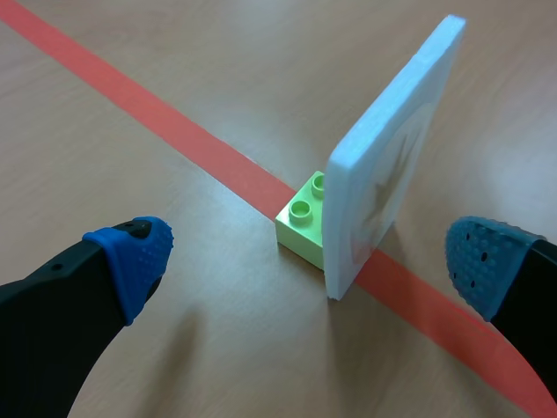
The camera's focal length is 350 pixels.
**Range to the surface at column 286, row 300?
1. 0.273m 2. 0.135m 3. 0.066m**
2

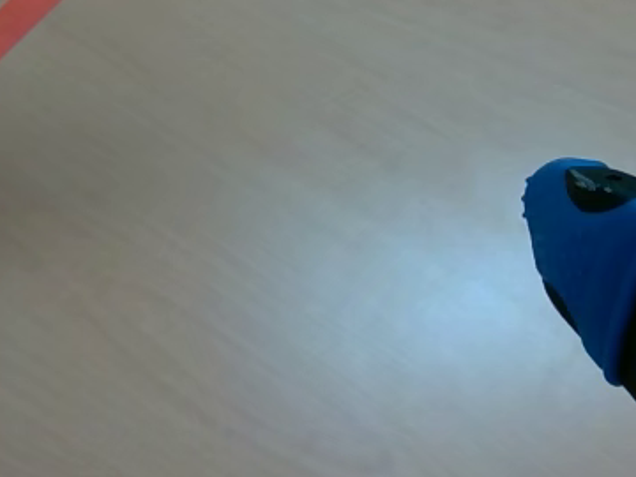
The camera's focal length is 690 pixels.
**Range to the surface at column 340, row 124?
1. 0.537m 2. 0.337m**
2

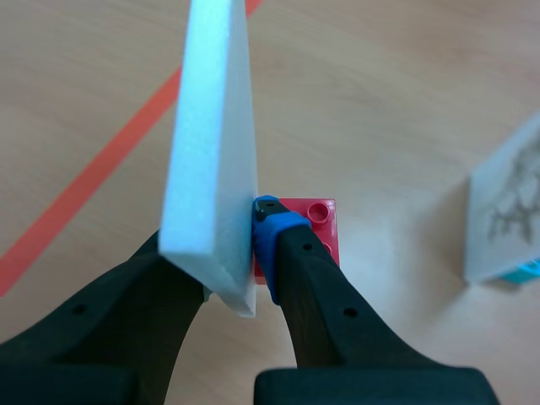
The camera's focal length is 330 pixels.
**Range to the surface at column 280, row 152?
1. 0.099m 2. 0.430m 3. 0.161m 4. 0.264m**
4

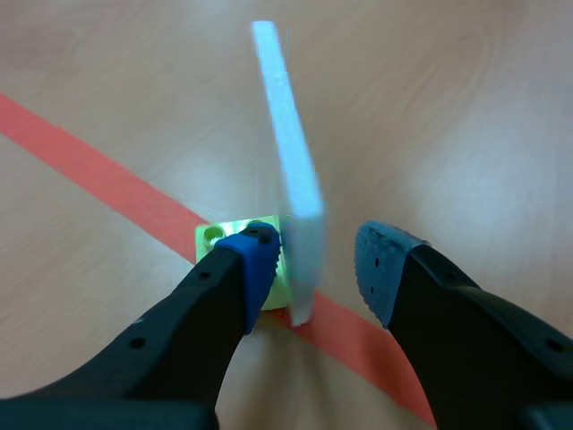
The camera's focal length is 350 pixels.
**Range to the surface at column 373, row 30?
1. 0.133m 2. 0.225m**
2

